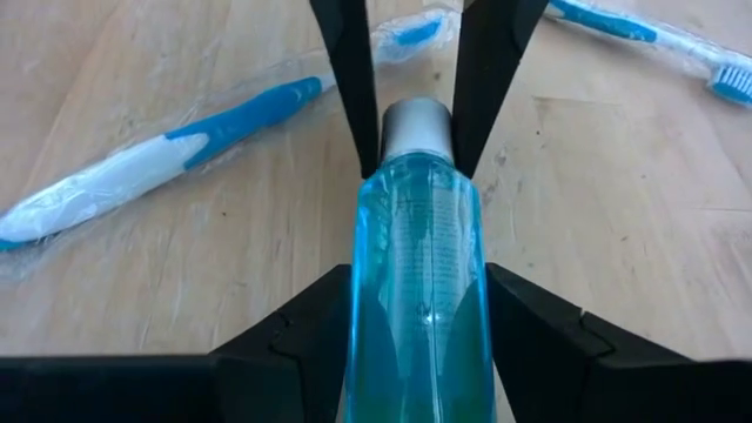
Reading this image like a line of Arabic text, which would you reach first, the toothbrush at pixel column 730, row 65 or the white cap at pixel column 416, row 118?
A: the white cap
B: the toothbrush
B: the toothbrush
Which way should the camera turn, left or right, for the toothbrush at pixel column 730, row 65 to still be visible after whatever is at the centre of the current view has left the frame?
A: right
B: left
A: right
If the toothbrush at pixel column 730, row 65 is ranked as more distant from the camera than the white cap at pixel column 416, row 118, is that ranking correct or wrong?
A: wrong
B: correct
B: correct
